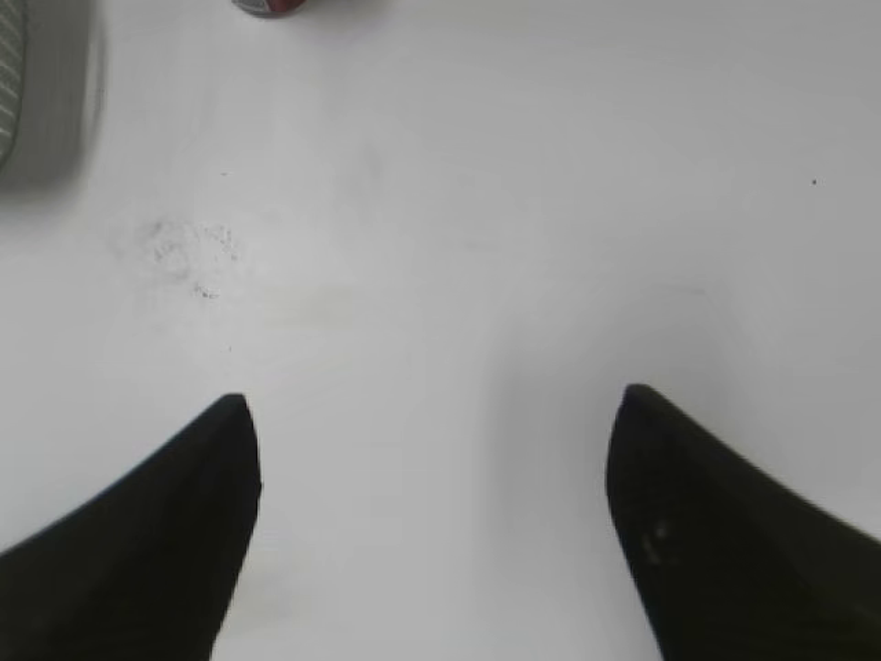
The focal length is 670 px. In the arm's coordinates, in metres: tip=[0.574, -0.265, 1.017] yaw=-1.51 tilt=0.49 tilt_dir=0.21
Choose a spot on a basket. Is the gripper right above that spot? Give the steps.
Basket: at (11, 83)
Where the gripper would land: (464, 379)
Offset right in the picture ≈ -0.216 m
Offset up in the picture ≈ 0.145 m
Picture right, in the arm's axes = (cos(yaw), sin(yaw)) = (cos(-1.51), sin(-1.51)) = (0.061, -0.998)
Picture up, in the arm's axes = (-sin(yaw), cos(yaw)) = (0.998, 0.061)
Move = offset right * picture right + offset up * picture up = -0.216 * (0.061, -0.998) + 0.145 * (0.998, 0.061) = (0.132, 0.224) m
Target = tip + move = (0.574, -0.265) + (0.132, 0.224) = (0.706, -0.041) m
Distance to move = sqrt(0.132^2 + 0.224^2) = 0.260 m
Lined up (within 0.02 m)? 0.260 >= 0.02, so no
